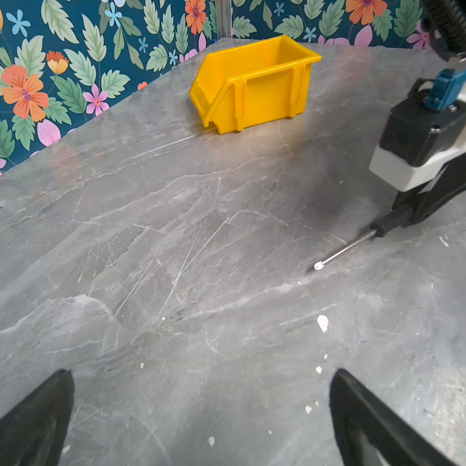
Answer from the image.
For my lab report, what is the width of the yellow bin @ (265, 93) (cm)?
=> 19.2cm.
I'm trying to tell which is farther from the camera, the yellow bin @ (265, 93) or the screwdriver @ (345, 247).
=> The yellow bin.
